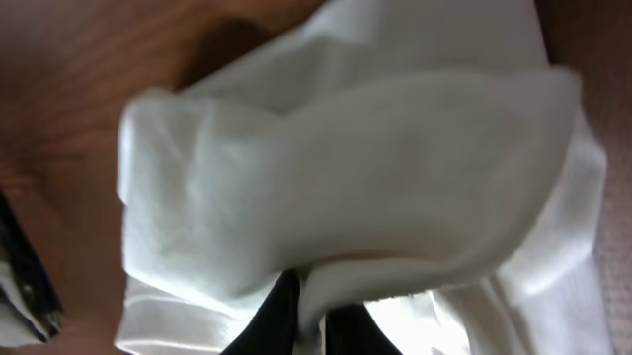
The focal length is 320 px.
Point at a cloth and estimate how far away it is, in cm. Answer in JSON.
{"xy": [405, 104], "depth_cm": 12.2}
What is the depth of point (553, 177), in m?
0.11
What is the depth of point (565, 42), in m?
0.10
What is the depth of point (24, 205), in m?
0.35
